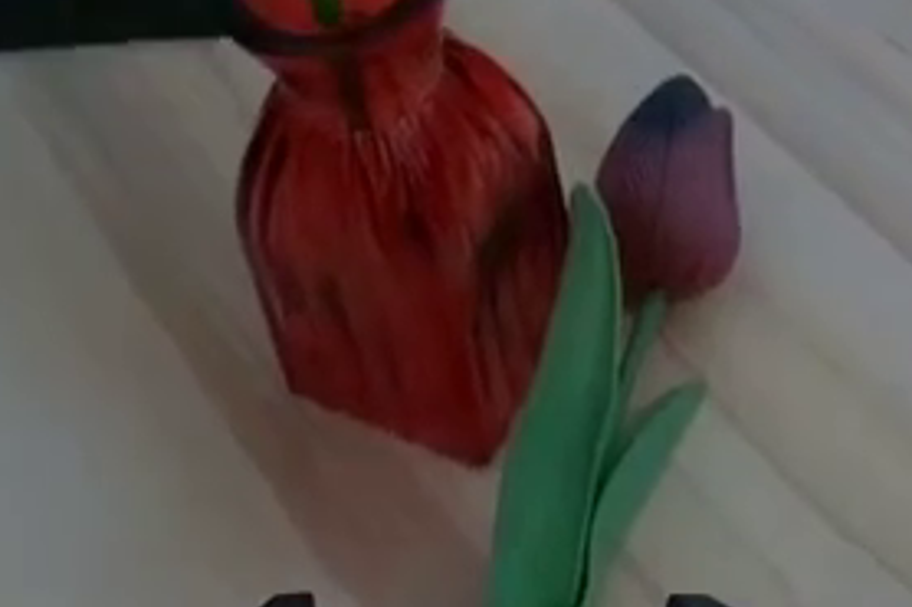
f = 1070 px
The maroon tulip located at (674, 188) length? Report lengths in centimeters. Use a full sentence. Measured along its longest side, the maroon tulip located at (674, 188) is about 4.5cm.
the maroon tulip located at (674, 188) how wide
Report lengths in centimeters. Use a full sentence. Side to side, the width of the maroon tulip located at (674, 188) is about 2.9cm.
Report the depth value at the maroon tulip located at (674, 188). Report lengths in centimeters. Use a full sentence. Looking through the camera, the maroon tulip located at (674, 188) is about 21.9cm away.
